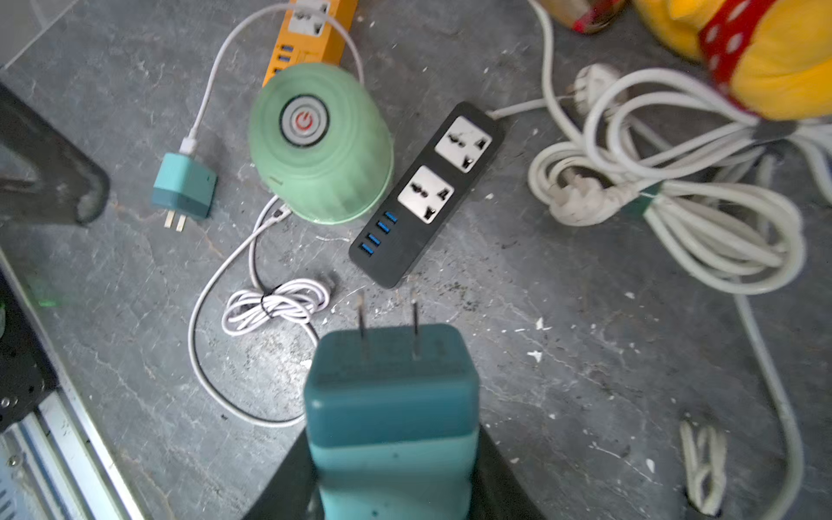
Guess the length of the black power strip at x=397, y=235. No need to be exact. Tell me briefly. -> 16 centimeters end to end.
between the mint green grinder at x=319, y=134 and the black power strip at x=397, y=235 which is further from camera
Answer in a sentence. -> The black power strip is more distant.
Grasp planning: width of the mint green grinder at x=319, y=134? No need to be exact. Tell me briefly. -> Something like 8 centimeters.
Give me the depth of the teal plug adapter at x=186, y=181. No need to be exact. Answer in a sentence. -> It's about 26 centimeters away.
